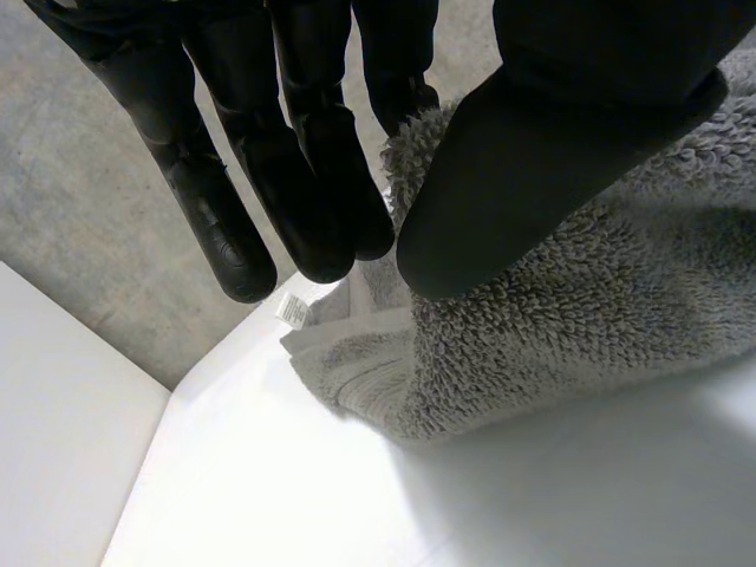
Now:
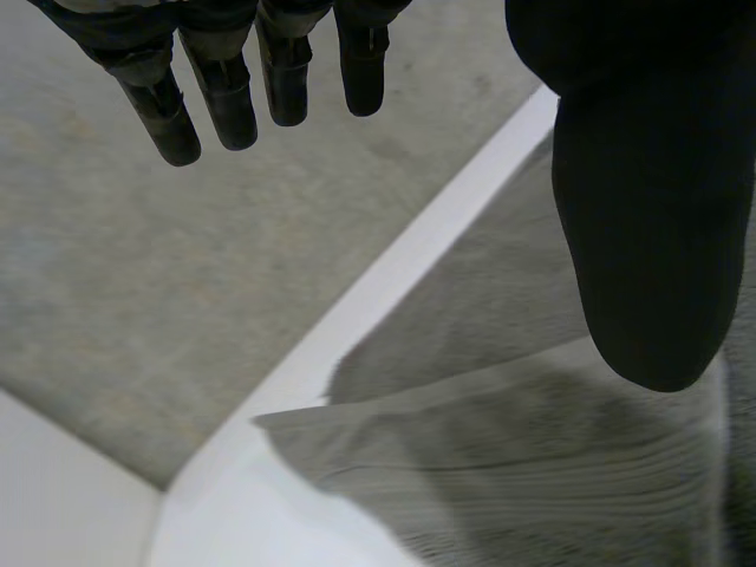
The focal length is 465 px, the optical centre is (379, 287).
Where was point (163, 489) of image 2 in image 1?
[171, 389]
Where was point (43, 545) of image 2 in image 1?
[49, 416]
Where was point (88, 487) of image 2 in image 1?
[96, 373]
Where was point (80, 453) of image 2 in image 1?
[91, 341]
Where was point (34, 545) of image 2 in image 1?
[41, 414]
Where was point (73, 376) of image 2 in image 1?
[86, 266]
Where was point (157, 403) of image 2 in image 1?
[168, 302]
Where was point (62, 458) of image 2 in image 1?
[72, 343]
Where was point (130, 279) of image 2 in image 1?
[145, 172]
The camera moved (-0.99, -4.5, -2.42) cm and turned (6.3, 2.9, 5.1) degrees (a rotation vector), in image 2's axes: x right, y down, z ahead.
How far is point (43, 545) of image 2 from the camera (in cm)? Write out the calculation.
Match in image 1: (49, 416)
Lens distortion: small
With the camera's turn undone = (49, 416) rotated by (-6.3, -2.9, -5.1) degrees = (13, 512)
Shift in y = 512 - 545 = -33 px
Pixels from centre = 512 - 287 = 225 px
Depth = (focal length × move down - pixels from centre × move ahead) / shift = (465 × (-4.5) - 225 × (-2.42)) / (-33) = (-2092.5 - (-544.5)) / (-33) = -1548 / (-33) = 46.9 cm
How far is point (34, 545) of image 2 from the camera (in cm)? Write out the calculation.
Match in image 1: (41, 414)
Lens distortion: small
With the camera's turn undone = (41, 414) rotated by (-6.3, -2.9, -5.1) degrees = (4, 511)
Shift in y = 511 - 545 = -34 px
Pixels from centre = 511 - 287 = 224 px
Depth = (focal length × move down - pixels from centre × move ahead) / shift = (465 × (-4.5) - 224 × (-2.42)) / (-34) = (-2092.5 - (-542.08)) / (-34) = -1550.42 / (-34) = 45.6 cm
